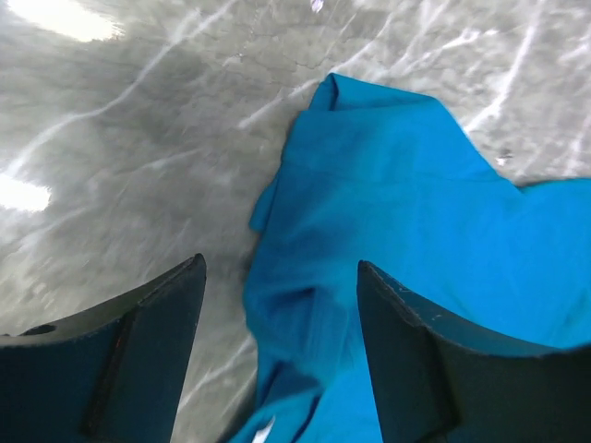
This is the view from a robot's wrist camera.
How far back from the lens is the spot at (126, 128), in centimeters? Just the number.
15.0
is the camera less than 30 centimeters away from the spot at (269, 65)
Yes
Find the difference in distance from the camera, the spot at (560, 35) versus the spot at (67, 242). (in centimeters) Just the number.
8.3
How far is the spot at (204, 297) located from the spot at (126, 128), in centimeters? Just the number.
9.4
